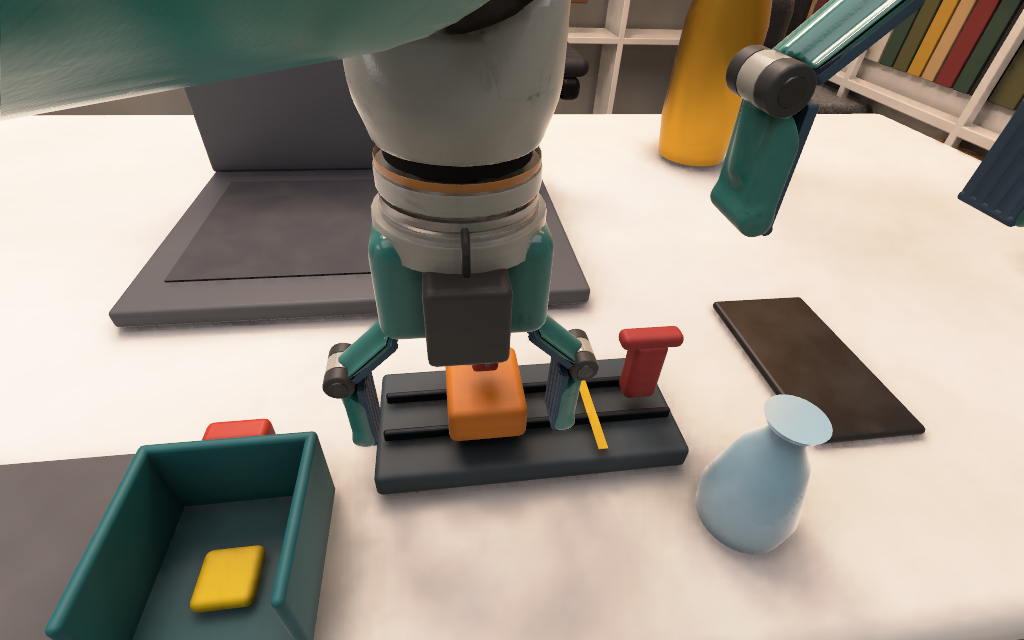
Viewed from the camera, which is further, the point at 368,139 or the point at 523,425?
the point at 368,139

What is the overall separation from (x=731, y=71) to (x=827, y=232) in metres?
0.533

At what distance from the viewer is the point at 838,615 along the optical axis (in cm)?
26.5

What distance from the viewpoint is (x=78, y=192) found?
593 millimetres

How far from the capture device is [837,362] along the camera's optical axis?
15.98 inches

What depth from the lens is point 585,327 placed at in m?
0.439

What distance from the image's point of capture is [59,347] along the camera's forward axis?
0.394 m

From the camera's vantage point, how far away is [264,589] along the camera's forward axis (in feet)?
0.848

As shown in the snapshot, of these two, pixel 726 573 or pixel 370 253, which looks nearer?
pixel 370 253

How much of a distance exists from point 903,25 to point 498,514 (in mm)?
2345

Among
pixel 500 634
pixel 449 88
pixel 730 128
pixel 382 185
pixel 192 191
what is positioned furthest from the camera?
pixel 730 128

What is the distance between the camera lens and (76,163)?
655 mm

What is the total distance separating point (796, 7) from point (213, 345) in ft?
8.917

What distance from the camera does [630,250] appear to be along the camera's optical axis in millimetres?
543

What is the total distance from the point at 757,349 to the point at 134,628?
1.445ft

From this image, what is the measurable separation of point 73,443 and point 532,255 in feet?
1.119

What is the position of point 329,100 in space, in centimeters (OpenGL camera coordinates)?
(-20.8, 25.0, -56.9)

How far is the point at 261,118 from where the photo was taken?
571 millimetres

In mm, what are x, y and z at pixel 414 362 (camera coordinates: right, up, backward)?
(-78, -34, -397)

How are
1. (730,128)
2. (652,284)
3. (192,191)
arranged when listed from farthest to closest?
(730,128) > (192,191) > (652,284)

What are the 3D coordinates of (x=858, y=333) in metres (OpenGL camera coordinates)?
(0.311, -0.012, -0.449)

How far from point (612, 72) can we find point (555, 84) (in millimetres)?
2721

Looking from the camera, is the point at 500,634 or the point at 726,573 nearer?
the point at 500,634
